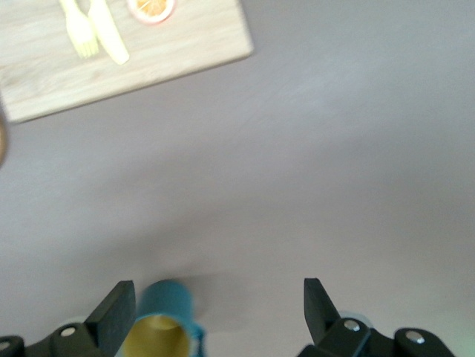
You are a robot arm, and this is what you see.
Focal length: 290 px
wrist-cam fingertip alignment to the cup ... left: 93 millimetres / down: 182 millimetres
